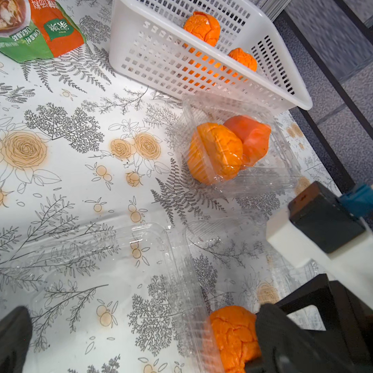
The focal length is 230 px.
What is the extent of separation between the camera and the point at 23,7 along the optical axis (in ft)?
0.824

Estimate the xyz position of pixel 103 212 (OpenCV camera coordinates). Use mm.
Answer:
(-85, 25, 226)

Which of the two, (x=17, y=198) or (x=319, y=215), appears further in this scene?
(x=17, y=198)

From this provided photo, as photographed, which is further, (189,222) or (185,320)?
(189,222)

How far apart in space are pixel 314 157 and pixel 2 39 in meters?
0.642

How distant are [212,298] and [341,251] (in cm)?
15.2

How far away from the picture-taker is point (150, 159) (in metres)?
0.299

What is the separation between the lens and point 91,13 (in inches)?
14.00

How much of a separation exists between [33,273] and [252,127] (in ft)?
1.000

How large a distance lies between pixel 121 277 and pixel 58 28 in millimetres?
304

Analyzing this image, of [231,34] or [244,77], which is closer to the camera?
[244,77]

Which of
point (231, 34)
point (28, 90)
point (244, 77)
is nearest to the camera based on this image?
point (28, 90)

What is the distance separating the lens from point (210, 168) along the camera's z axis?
268mm

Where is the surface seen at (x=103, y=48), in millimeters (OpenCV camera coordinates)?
(-128, -197, 335)

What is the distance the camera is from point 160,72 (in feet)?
1.072

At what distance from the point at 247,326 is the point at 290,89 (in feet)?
1.235

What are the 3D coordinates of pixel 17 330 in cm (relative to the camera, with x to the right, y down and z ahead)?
(-6.5, 5.2, 8.0)

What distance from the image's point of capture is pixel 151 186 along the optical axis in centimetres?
28.1

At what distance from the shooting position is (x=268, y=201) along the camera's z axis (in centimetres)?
42.3

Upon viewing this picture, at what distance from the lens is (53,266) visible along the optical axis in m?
0.179

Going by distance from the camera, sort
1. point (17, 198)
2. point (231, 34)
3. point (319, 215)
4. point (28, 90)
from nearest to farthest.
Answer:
1. point (319, 215)
2. point (17, 198)
3. point (28, 90)
4. point (231, 34)

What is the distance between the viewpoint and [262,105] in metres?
0.401

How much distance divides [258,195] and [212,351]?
0.249m
